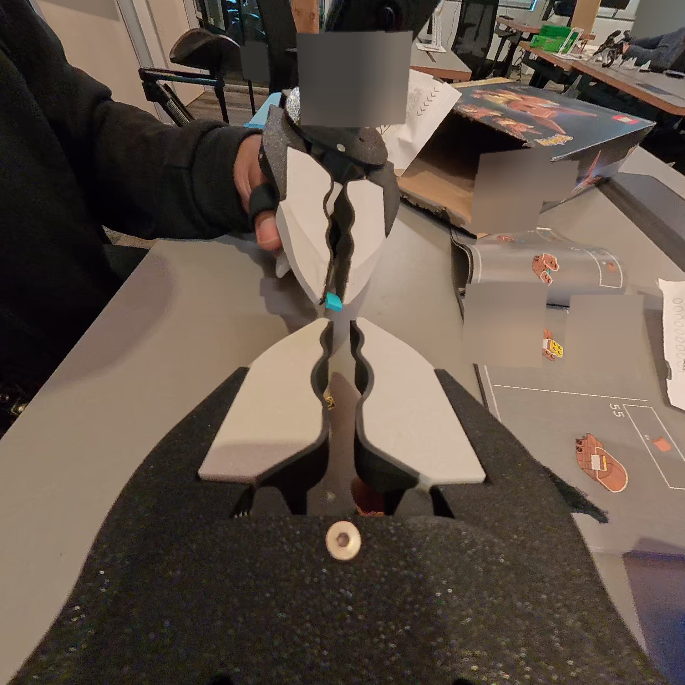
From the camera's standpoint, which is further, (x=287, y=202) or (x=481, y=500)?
(x=287, y=202)

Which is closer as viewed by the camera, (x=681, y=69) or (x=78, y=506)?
(x=78, y=506)

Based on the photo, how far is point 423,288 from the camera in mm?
272

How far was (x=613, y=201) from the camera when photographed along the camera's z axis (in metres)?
0.414

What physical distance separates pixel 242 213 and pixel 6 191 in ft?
0.484

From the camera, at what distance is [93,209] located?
29.3 cm

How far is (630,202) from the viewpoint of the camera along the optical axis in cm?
41.5

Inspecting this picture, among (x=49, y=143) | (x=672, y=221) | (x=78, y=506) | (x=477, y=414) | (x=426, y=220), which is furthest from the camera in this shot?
(x=672, y=221)

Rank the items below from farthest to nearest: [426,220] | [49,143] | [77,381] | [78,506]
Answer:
[426,220], [49,143], [77,381], [78,506]

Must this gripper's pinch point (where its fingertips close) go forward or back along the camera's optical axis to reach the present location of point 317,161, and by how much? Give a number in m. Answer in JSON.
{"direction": "forward", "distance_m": 0.026}

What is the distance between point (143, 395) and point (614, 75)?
311.9 centimetres

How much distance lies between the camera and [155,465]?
65mm

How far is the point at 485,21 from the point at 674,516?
4.446m

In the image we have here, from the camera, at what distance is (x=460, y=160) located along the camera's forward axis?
0.462 meters

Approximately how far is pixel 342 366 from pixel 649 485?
0.201 metres

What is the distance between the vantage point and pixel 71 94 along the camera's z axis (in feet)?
0.802

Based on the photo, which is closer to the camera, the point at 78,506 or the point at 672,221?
the point at 78,506

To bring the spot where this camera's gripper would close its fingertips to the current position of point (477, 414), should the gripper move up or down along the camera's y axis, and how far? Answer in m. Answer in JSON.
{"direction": "down", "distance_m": 0.030}

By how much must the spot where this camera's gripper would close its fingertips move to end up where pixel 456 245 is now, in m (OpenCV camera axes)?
(0.126, -0.098, 0.175)

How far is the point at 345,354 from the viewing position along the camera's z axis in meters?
0.220

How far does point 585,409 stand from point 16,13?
1.604 ft

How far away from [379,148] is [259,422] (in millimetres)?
203

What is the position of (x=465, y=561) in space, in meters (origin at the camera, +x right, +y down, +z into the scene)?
(0.020, 0.036, 0.047)

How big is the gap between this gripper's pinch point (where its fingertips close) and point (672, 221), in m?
0.532

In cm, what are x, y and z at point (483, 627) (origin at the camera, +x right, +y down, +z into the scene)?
(2.0, 4.0, 4.1)

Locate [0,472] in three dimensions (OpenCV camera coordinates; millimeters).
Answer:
(-185, 70, 155)

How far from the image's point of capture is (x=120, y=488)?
0.155 metres
